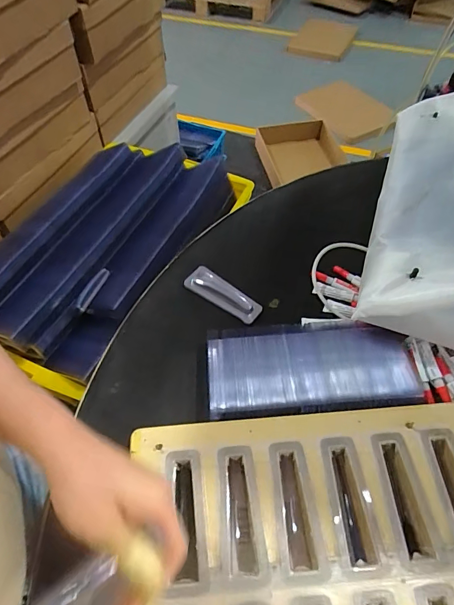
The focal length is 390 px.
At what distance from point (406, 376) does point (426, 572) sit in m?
0.184

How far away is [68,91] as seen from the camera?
807mm

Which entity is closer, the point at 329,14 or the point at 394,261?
the point at 394,261

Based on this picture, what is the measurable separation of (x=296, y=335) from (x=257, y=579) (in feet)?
0.795

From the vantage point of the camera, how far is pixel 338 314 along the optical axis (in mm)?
509

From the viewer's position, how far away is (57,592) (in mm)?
268

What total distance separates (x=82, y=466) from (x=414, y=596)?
283 millimetres

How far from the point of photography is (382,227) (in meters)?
0.508

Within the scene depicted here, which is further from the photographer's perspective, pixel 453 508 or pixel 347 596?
pixel 453 508

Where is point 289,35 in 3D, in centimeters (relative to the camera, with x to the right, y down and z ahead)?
(35.4, -151.0, 219.6)

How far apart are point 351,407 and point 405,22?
2657mm

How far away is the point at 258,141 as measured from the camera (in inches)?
75.74

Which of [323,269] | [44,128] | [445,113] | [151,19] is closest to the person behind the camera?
[323,269]

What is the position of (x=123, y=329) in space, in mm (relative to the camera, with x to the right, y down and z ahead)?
(-131, 34, 500)

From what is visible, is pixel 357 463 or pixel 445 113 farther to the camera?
pixel 445 113

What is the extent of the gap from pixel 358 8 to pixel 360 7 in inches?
0.53

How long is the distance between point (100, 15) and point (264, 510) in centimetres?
102.9

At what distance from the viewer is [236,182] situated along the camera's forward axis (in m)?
0.847

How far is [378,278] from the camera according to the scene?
0.453 meters

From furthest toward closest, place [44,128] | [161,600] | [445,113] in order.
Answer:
[44,128] > [445,113] > [161,600]

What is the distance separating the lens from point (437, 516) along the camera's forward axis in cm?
35.4

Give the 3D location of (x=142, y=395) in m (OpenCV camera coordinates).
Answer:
(-0.097, 0.107, 0.453)

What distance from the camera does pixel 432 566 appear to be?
332 mm
